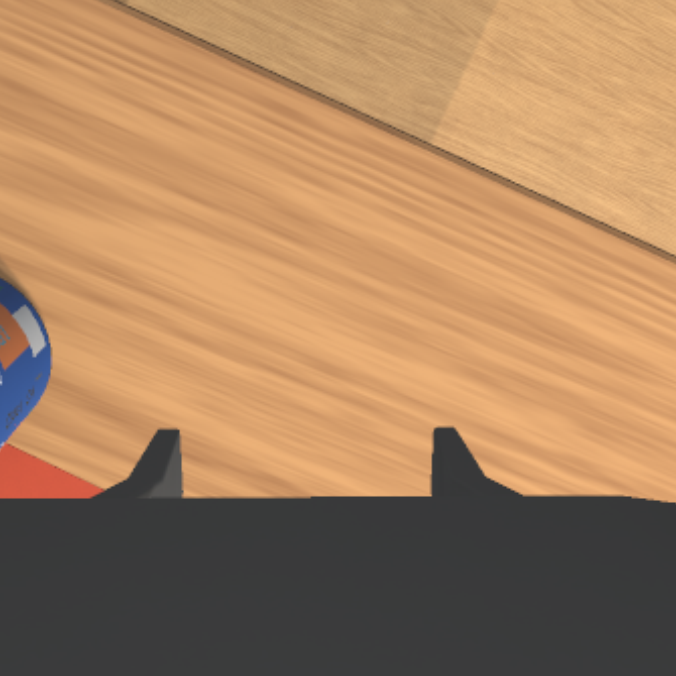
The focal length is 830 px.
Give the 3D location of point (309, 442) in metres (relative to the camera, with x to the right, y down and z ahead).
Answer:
(-0.011, 0.041, 0.323)

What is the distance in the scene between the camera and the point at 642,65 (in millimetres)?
1151

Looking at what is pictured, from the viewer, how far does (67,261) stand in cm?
29.8

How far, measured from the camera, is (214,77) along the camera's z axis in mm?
279

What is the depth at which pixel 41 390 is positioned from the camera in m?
0.299

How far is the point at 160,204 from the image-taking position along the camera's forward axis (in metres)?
0.292

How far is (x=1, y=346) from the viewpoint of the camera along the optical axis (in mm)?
263

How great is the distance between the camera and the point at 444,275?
304 mm

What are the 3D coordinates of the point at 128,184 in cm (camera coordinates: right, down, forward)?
(-7.4, -5.4, 29.0)

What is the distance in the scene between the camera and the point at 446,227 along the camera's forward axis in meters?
0.298

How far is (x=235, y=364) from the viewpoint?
1.024ft

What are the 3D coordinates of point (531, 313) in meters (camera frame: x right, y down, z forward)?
(0.072, -0.009, 0.310)
